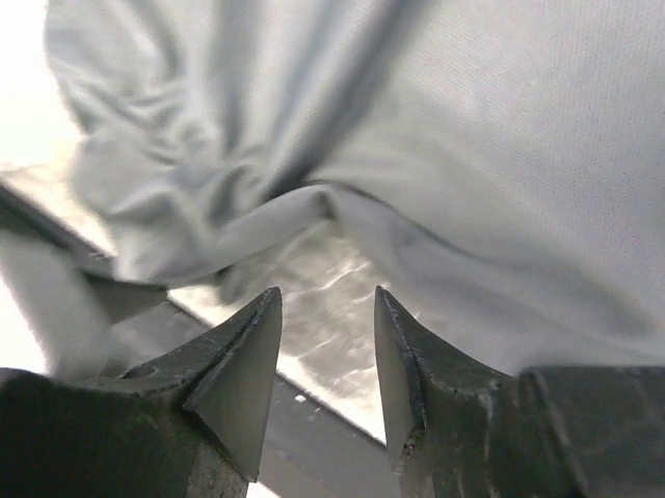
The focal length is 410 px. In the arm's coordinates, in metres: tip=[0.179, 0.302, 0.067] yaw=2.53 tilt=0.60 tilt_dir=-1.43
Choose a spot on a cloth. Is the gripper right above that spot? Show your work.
Cloth: pixel (476, 137)
Spot straight below the gripper: (374, 247)
Error right in the picture ≈ 0.037 m
Error up in the picture ≈ 0.052 m
Picture right, in the arm's axes = (cos(yaw), sin(yaw)) = (cos(2.53), sin(2.53)) = (-0.819, 0.574)
Picture up, in the arm's axes = (-sin(yaw), cos(yaw)) = (-0.574, -0.819)
Move = error right · picture right + error up · picture up = 0.037 · (-0.819, 0.574) + 0.052 · (-0.574, -0.819) = (-0.060, -0.021) m
New position = tip + move = (0.179, 0.302) + (-0.060, -0.021) = (0.119, 0.281) m
Length of the move = √((-0.060)² + (-0.021)²) = 0.064 m
Lined up (within 0.02 m)? 0.064 ≥ 0.02, so no
